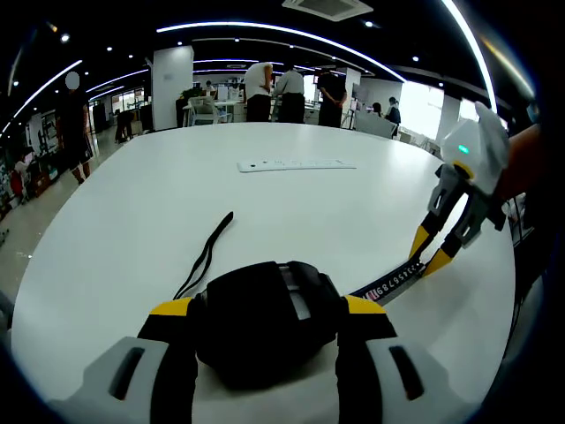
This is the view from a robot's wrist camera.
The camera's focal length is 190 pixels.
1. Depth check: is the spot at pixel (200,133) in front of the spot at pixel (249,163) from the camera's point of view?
No
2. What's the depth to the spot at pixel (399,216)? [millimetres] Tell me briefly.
Depth: 275 millimetres.
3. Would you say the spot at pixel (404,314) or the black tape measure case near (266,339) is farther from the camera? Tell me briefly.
The farther one is the spot at pixel (404,314).
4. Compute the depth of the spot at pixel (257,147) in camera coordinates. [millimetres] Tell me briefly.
Depth: 486 millimetres.
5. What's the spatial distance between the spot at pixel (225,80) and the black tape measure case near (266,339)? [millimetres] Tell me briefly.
It comes to 7069 millimetres.
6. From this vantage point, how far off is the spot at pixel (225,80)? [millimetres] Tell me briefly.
About 5083 millimetres from the camera.
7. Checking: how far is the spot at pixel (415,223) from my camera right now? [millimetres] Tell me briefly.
265 millimetres, roughly.
